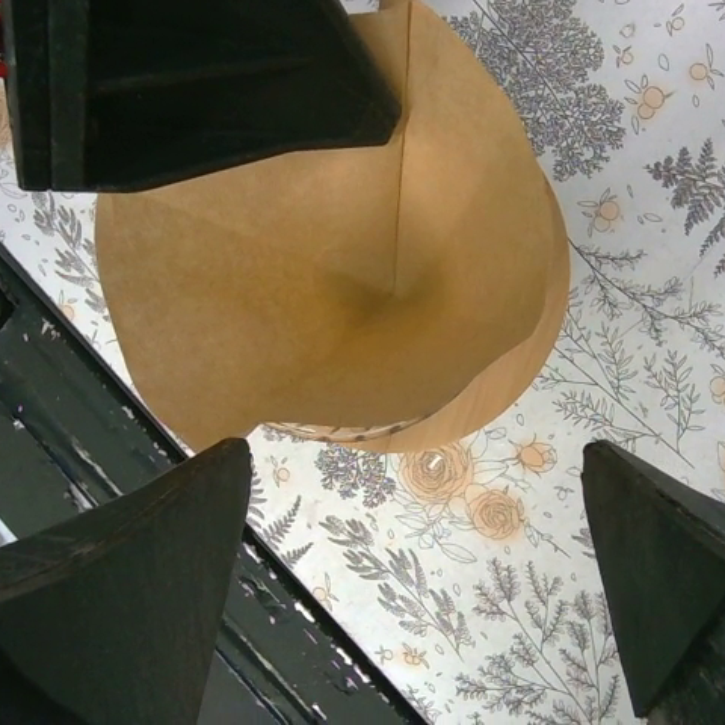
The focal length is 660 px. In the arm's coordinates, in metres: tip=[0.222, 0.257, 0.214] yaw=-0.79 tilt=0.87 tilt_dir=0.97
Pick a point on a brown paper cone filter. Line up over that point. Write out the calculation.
Brown paper cone filter: at (325, 278)
Where the gripper would land: (415, 450)
Gap right in the picture ≈ -0.038 m
Gap up in the picture ≈ 0.045 m
Picture right, in the arm's axes = (cos(yaw), sin(yaw)) = (cos(-0.79), sin(-0.79)) = (0.704, -0.710)
Picture up, in the arm's axes = (-sin(yaw), cos(yaw)) = (0.710, 0.704)
Move = gap right * picture right + gap up * picture up = -0.038 * (0.704, -0.710) + 0.045 * (0.710, 0.704) = (0.005, 0.059) m
Target = tip + move = (0.222, 0.257) + (0.005, 0.059) = (0.227, 0.316) m
Length of the move = sqrt(0.005^2 + 0.059^2) = 0.059 m
Already lined up (within 0.02 m)? 0.059 >= 0.02, so no
